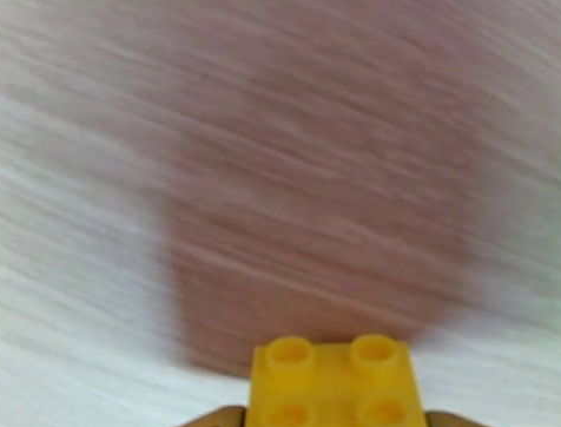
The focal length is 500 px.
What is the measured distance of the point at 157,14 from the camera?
0.244 ft

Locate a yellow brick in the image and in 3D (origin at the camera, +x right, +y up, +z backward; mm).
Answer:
[331,393], at (8, -32, -83)

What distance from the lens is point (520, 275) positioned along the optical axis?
0.094 meters

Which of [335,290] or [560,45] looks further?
[335,290]

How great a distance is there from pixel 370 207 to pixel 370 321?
0.083 ft

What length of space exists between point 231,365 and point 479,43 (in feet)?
0.264

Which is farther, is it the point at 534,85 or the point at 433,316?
the point at 433,316

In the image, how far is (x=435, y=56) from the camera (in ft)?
0.250

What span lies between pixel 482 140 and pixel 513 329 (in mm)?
46

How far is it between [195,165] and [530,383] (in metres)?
0.095

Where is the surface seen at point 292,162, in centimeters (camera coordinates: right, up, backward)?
(0.2, 0.9, -8.4)

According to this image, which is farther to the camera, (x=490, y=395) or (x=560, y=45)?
(x=490, y=395)

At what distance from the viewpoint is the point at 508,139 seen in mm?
82

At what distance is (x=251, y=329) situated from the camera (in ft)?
0.325

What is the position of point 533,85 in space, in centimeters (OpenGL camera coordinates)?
(4.4, 2.2, -7.7)

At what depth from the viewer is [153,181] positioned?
0.283 feet

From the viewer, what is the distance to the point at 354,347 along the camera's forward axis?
89 millimetres

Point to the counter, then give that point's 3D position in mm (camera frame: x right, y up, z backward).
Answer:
(213, 57), at (-11, 25, -77)

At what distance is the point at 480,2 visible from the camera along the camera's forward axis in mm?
72
